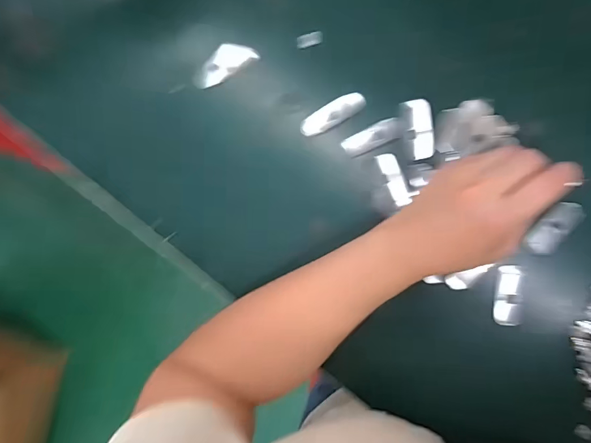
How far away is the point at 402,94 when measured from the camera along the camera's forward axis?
34.8 cm

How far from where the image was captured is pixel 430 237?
10.07 inches

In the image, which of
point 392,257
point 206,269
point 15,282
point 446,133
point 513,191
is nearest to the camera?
point 513,191

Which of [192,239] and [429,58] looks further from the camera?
[192,239]

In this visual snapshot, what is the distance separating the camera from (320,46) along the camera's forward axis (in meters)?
0.351

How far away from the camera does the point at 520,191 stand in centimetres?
22.8

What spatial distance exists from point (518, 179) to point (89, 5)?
393 millimetres

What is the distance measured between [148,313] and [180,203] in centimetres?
124.6

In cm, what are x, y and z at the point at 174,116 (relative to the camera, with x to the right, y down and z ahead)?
(-11.2, -9.8, 37.8)

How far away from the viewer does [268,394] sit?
1.073 feet

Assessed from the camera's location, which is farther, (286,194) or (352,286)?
(286,194)

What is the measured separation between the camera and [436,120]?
1.087 ft

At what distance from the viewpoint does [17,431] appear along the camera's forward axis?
3.624 feet

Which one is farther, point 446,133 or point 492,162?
point 446,133

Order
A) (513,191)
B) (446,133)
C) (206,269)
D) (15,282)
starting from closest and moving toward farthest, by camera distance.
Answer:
(513,191), (446,133), (206,269), (15,282)

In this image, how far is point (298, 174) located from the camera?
35.3 cm

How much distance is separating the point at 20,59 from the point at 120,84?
108 millimetres

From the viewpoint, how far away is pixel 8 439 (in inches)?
41.71

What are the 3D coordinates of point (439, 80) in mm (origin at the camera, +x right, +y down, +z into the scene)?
(129, -126, 340)

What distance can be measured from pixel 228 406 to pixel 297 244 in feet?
0.470

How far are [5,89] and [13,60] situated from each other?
0.033m

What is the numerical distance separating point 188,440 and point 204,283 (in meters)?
0.153

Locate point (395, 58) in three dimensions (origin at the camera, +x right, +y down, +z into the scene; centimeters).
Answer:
(9.1, -14.7, 34.6)
